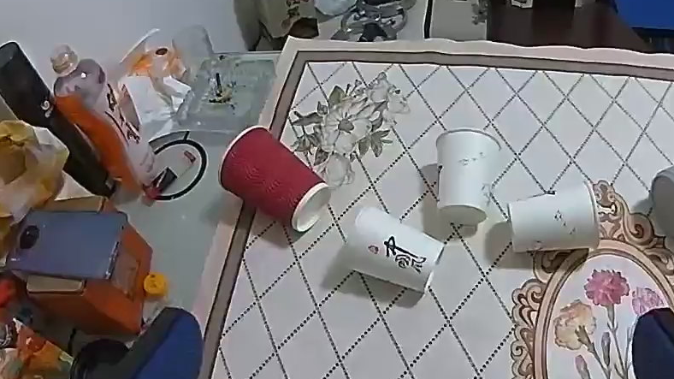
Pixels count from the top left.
direction to move the white paper cup seen at (383, 247) to reach the red ribbed cup seen at (260, 169), left or right: left
Sliding the white paper cup seen at (383, 247) over to the red ribbed cup seen at (260, 169) would move it in the image in this vertical direction: up.
